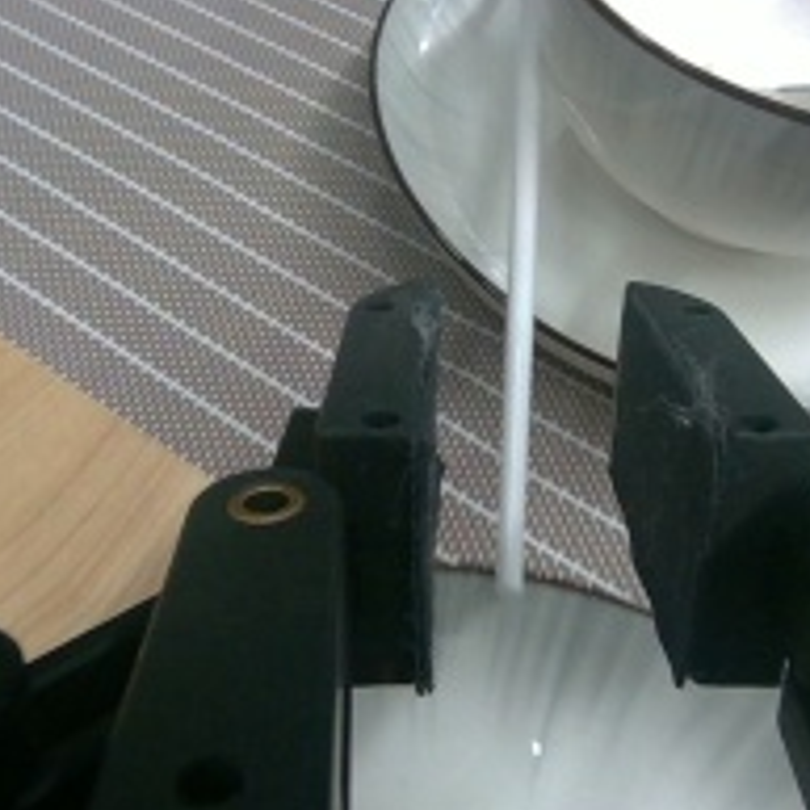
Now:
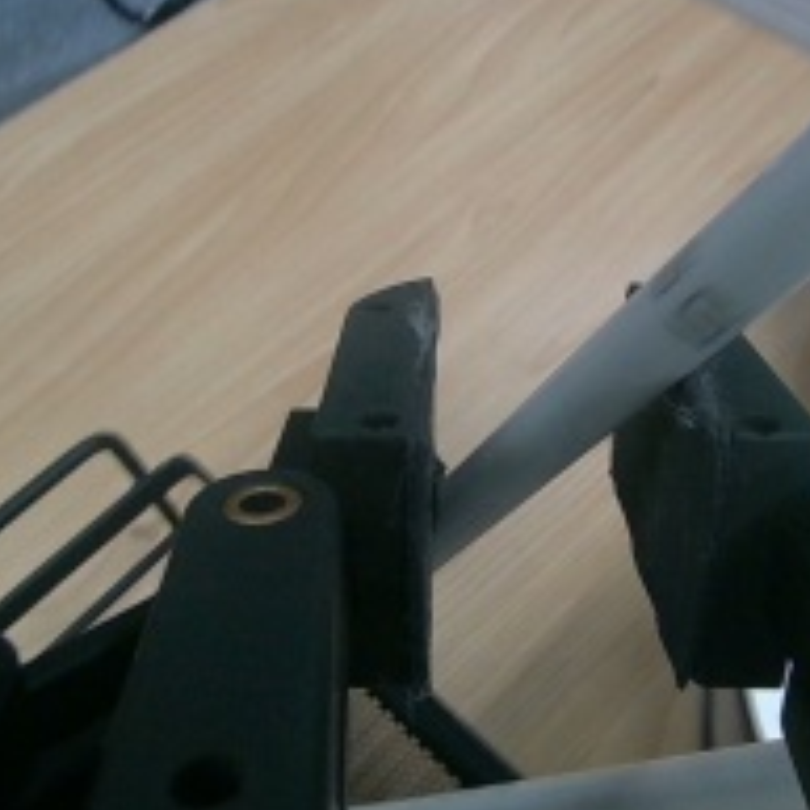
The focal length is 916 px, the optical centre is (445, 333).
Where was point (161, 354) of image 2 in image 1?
out of view
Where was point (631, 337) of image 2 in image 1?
moved
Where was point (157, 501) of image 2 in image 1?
out of view
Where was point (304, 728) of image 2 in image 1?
on the gripper
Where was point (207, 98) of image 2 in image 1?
out of view
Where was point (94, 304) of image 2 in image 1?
out of view
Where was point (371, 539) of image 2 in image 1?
on the gripper
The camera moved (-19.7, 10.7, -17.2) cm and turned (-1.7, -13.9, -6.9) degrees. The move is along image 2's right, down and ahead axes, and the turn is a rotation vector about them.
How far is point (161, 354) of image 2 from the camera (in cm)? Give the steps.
In image 1: out of view, so can't triangulate
Depth by eye ~ 32.6 cm
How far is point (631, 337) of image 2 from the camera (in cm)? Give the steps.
In image 1: it moved, so can't triangulate
Depth by eye ~ 8.2 cm
